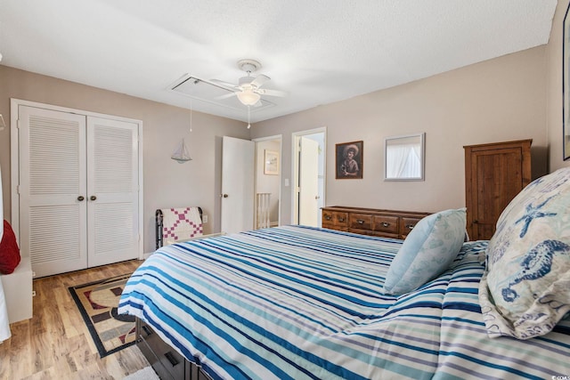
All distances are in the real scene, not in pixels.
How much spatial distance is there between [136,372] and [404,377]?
169 cm

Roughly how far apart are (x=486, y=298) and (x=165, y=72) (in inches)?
132

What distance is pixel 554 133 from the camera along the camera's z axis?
199 cm

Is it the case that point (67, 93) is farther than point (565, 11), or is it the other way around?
point (67, 93)

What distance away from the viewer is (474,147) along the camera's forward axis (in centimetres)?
232

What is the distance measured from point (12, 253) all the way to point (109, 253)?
4.80 ft

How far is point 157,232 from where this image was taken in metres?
3.97

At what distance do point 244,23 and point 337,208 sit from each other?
7.83 feet

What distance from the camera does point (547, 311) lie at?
589 millimetres

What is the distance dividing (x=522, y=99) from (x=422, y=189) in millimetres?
1217

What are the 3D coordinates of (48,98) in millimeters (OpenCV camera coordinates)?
(-2866, -1112, 3072)

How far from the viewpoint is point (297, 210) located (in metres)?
4.53

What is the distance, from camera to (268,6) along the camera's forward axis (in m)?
1.84

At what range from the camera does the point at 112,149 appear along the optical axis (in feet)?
11.6

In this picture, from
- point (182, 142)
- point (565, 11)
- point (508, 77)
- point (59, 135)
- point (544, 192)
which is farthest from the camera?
point (182, 142)

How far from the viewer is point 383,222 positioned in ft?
9.77

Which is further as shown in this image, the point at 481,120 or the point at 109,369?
the point at 481,120

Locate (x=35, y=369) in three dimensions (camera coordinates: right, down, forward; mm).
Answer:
(-1581, 1138, 1604)

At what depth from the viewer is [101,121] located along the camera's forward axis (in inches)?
136

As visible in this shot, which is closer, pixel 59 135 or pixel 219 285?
pixel 219 285

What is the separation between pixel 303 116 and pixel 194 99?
175cm

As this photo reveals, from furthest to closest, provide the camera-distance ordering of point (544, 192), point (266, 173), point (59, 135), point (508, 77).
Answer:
point (266, 173) → point (59, 135) → point (508, 77) → point (544, 192)

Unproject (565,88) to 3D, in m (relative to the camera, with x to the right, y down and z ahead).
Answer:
(1.79, -0.65, 1.62)
